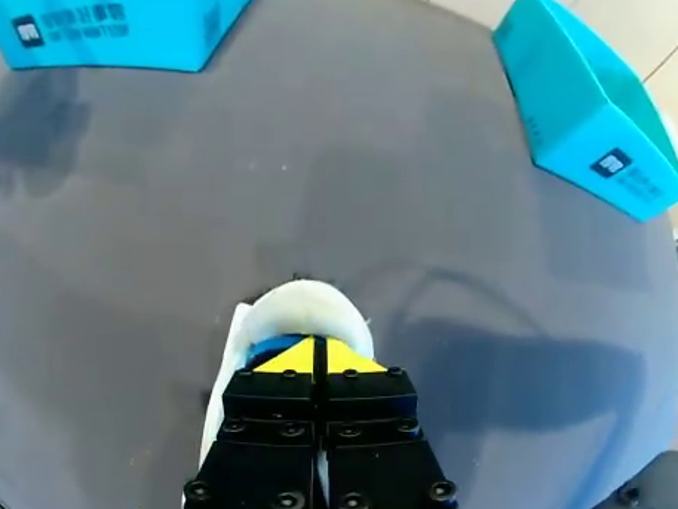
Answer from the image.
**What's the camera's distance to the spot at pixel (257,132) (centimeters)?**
25.6 cm

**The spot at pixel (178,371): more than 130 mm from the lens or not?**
Yes

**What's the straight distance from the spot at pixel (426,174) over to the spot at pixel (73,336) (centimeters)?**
34.4 cm

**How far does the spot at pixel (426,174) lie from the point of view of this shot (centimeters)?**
28.4 cm

